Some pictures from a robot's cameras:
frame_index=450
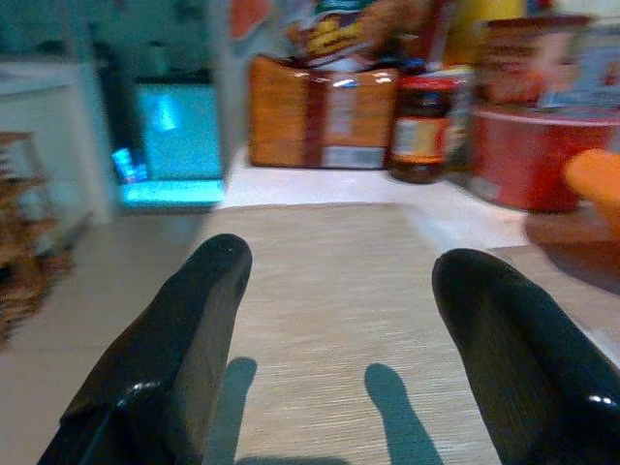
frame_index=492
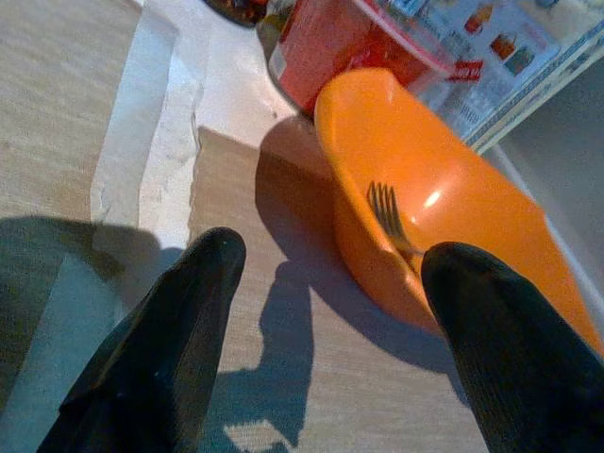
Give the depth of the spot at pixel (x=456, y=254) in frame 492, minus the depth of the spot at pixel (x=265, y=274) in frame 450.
-15.1 centimeters
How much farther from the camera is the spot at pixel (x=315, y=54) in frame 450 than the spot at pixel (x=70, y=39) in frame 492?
23.8 centimeters
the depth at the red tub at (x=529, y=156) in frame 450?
Approx. 33.3 centimeters
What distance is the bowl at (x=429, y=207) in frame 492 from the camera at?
Approx. 24.6 centimeters
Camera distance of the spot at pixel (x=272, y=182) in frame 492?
Approx. 20.0 centimeters
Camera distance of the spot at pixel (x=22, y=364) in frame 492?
Approx. 9.5 centimeters
